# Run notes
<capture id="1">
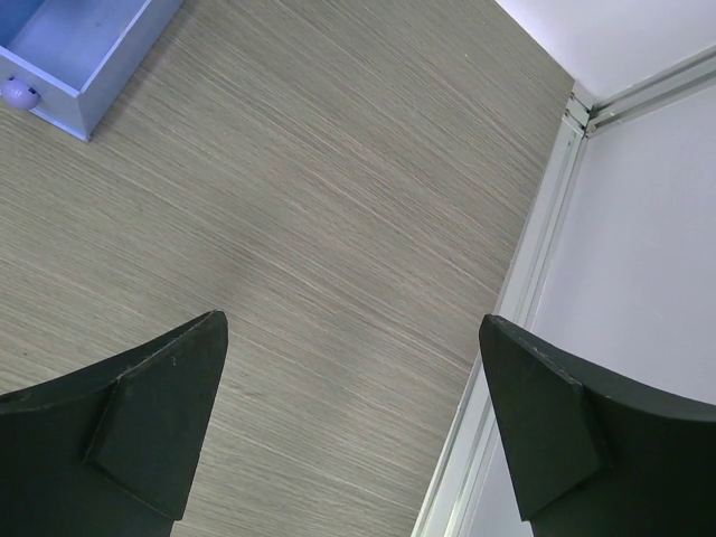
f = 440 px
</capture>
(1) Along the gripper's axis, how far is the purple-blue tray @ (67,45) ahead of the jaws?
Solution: 0.245m
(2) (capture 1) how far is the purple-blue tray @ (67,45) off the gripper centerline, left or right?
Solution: left: 0.212m
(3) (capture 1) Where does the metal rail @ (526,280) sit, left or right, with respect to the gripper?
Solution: right
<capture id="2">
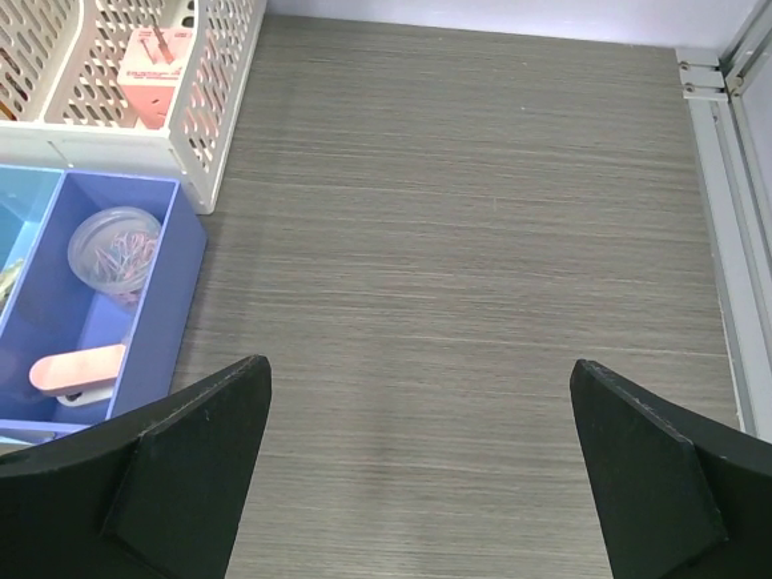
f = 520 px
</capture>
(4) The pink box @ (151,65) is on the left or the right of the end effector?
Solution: left
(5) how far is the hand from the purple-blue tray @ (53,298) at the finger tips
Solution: 0.302m
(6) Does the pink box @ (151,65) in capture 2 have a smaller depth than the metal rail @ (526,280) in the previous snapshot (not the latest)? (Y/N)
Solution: Y
